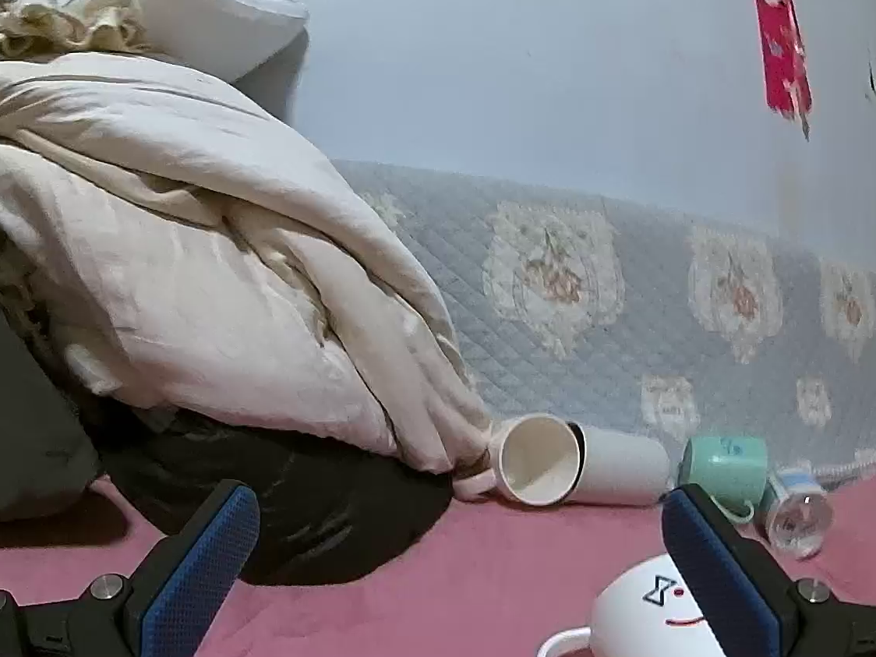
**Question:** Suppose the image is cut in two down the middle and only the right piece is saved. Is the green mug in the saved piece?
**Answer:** yes

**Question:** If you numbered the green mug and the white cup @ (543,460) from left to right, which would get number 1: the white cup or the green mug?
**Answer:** the white cup

